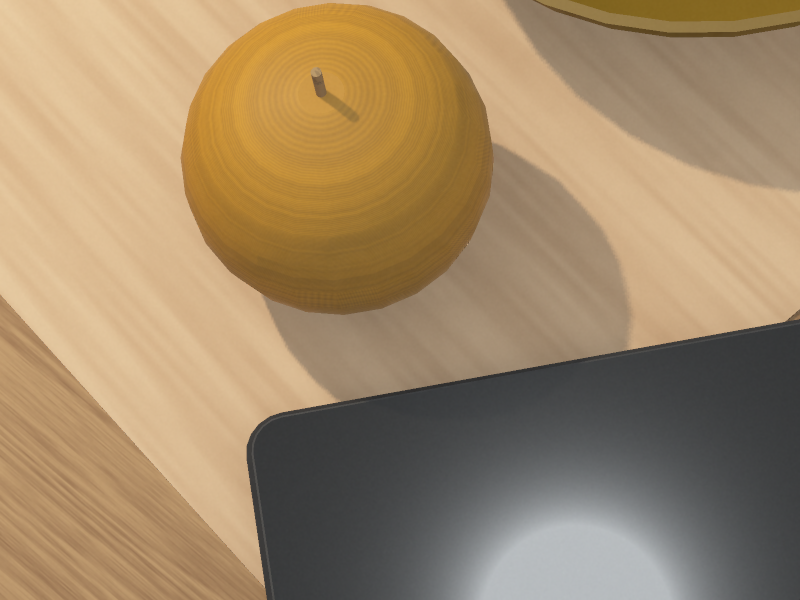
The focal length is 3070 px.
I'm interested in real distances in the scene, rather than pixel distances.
Operator: Determine the distance from point (420,491) to point (637,431).
Robot: about 5.4 cm
Operator: What is the Euclidean distance between point (394,66) and point (498,244)?
Robot: about 7.0 cm
Operator: How far off is point (657,562) from whoever took this picture?
Robot: about 71.9 cm
Operator: How far into the scene is point (420,491), counting from the camera?
Robot: about 73.2 cm
Operator: What is the distance between point (37,561) and point (657,562), measured point to point?
Robot: about 15.0 cm
Operator: If I'm looking through this camera, how far away is point (498,244)?
Robot: about 76.5 cm
